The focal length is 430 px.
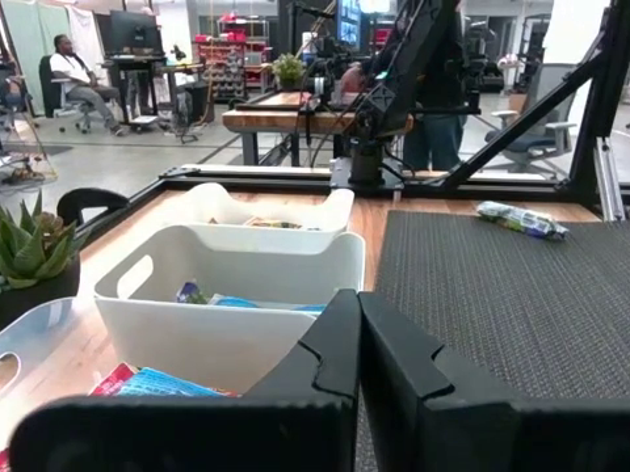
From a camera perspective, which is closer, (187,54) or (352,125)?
(352,125)

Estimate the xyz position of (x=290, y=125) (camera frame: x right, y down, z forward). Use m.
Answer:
(-0.096, -0.445, 1.715)

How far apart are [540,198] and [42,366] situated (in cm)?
74.9

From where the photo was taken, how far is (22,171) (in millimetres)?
3381

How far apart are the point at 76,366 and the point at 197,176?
1.757 feet

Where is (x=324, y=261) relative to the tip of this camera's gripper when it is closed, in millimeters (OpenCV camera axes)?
(-3, 5, 301)

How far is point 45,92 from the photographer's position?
14.128 feet

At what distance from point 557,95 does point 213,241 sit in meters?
0.60

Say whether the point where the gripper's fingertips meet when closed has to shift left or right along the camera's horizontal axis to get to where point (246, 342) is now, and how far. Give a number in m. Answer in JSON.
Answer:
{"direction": "left", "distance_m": 0.059}

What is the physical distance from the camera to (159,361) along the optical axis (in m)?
0.31

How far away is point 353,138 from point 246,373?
506 mm

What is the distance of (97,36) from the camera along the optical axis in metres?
4.36

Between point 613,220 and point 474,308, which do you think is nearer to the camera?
point 474,308

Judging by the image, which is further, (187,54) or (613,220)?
(187,54)

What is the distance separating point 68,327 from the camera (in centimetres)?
39.1

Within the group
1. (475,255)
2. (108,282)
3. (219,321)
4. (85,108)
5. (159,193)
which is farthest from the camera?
(85,108)

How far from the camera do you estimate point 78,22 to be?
14.002 feet

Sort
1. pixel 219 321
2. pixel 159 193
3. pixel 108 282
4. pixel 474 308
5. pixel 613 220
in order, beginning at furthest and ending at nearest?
pixel 159 193 > pixel 613 220 > pixel 474 308 > pixel 108 282 > pixel 219 321

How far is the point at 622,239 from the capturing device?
0.56 metres

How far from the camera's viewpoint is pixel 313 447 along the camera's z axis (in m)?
0.04

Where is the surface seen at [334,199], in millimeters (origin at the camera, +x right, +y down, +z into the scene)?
(24, -44, 523)

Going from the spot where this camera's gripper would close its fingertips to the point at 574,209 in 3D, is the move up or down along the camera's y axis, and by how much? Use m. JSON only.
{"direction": "up", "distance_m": 0.065}

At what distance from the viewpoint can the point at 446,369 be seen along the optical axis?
0.216 ft

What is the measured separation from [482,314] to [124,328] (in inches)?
12.52

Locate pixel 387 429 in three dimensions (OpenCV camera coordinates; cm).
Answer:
(1.3, 3.5, 7.6)

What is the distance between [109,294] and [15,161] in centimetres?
388.8

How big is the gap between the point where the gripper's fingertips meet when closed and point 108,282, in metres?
0.28
